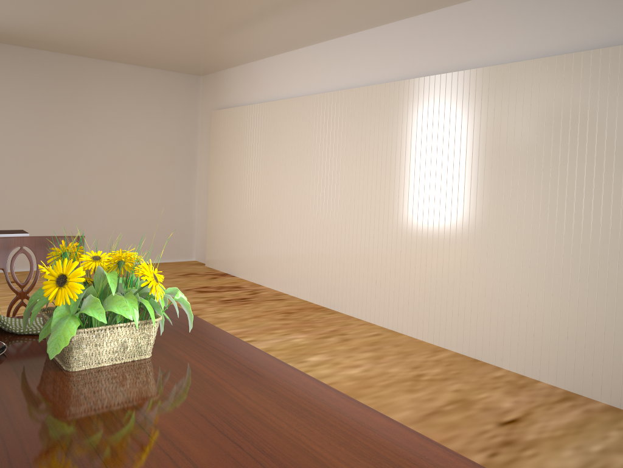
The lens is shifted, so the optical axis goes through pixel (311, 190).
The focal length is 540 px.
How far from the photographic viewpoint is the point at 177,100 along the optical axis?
22.9ft

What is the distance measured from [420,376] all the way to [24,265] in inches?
186

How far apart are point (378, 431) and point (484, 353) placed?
298 cm

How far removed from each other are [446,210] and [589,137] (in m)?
1.09

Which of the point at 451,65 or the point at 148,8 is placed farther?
the point at 148,8

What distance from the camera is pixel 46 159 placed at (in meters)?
6.06

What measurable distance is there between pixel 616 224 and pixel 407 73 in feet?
6.37

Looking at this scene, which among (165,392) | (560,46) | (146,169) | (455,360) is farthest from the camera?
(146,169)

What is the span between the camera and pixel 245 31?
4.86 meters

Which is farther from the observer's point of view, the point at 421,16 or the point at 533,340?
the point at 421,16

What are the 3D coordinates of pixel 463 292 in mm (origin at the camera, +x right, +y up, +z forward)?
(1041, -698, 3688)

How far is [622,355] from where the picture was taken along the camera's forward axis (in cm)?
287

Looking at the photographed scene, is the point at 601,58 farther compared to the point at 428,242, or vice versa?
the point at 428,242

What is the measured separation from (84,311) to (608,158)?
2858 millimetres

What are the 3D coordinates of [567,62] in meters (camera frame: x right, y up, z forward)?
(1.50, 0.75, 3.14)

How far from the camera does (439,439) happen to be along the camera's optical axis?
2.44 m

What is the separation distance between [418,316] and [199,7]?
9.53ft

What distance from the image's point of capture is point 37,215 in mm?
6027

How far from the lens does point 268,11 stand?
4239 millimetres

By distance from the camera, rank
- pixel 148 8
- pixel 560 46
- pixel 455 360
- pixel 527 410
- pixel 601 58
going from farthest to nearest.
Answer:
pixel 148 8 > pixel 455 360 > pixel 560 46 > pixel 601 58 > pixel 527 410

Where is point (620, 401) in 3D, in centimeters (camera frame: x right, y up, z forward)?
(165, -113, 288)

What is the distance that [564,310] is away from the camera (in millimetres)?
3125

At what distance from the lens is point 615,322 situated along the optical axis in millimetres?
2904
